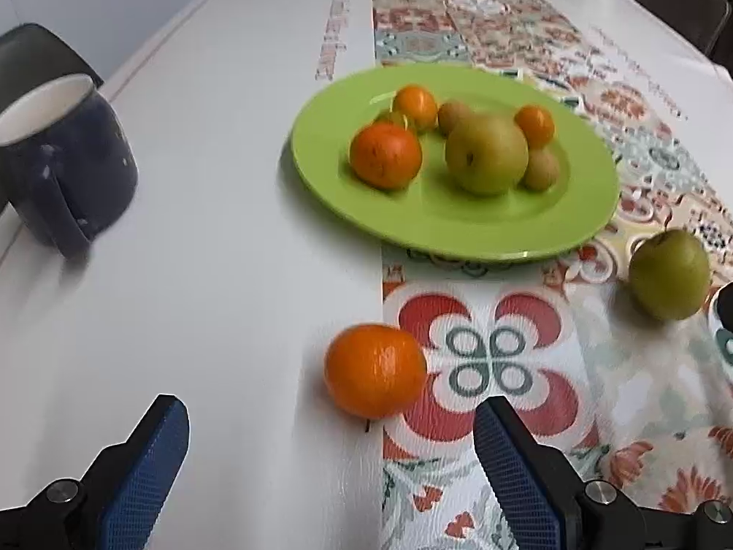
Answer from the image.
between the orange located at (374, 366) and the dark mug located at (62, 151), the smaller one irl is the orange.
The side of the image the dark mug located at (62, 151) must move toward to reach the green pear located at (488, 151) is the right.
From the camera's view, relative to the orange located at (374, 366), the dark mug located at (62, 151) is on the left.
